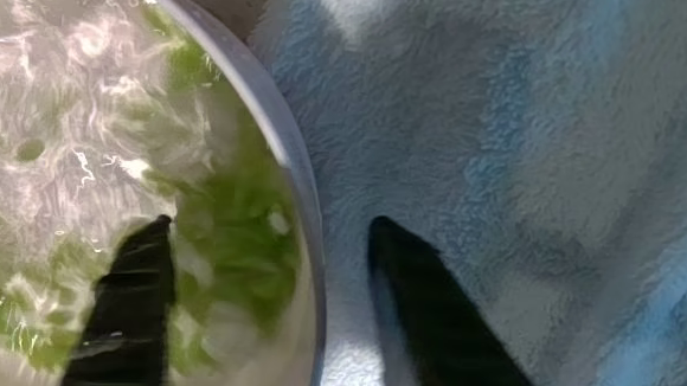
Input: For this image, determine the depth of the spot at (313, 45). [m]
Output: 0.146
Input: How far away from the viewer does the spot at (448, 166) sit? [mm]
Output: 147
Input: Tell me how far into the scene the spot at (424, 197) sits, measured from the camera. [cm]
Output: 14.9
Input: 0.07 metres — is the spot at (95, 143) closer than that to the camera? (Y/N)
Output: N.
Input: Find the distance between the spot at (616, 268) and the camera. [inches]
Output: 5.8
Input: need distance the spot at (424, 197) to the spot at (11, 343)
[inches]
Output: 3.5
